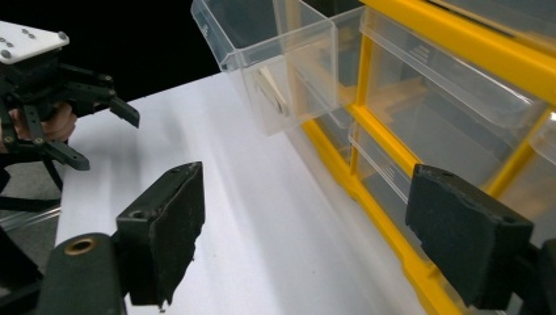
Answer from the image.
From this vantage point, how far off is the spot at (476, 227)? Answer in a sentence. The spot at (476, 227) sits 7.0 cm from the camera.
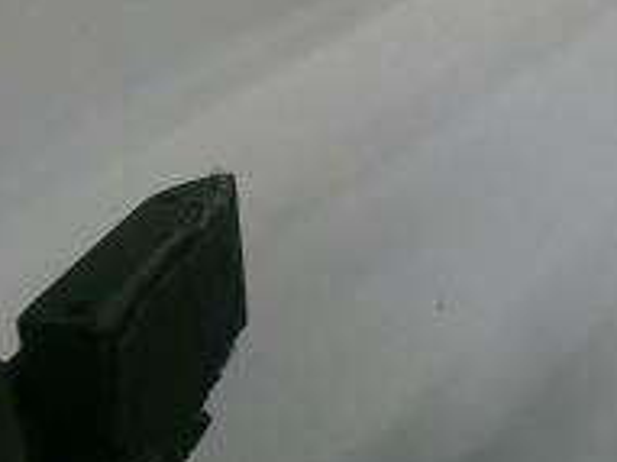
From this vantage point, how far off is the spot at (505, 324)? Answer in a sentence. The spot at (505, 324) sits 15.9 cm from the camera.
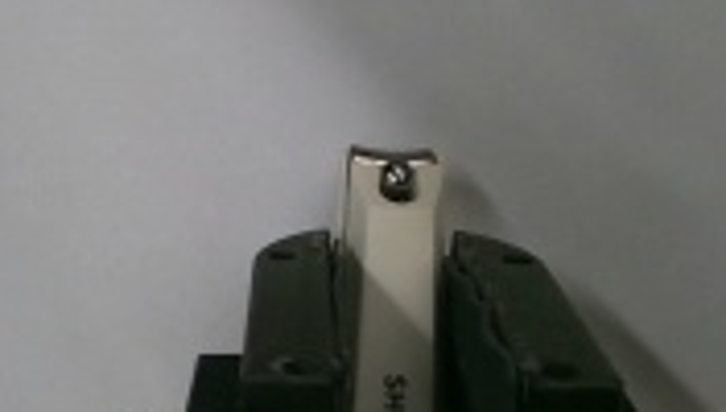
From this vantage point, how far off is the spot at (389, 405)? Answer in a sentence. The spot at (389, 405) sits 8.4 cm from the camera.
